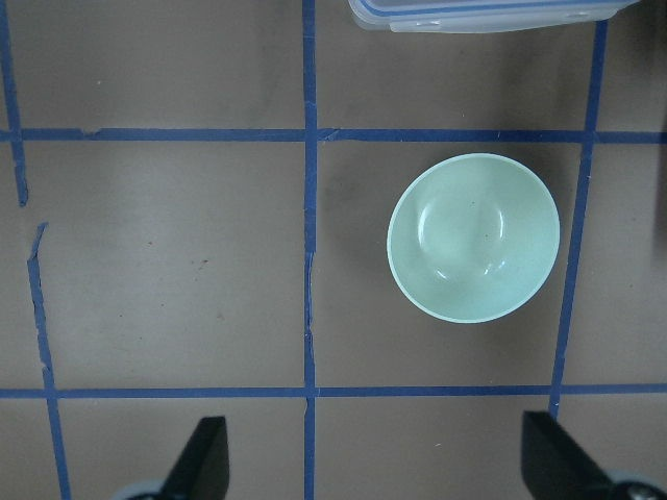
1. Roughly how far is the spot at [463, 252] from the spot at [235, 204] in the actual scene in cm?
20.6
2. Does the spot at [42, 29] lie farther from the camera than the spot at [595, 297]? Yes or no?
No
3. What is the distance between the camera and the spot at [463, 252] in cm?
43.3
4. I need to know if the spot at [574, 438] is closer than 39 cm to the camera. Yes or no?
No
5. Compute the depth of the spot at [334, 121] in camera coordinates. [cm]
40.8
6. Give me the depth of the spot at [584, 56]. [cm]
40.0
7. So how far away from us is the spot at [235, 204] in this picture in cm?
42.2
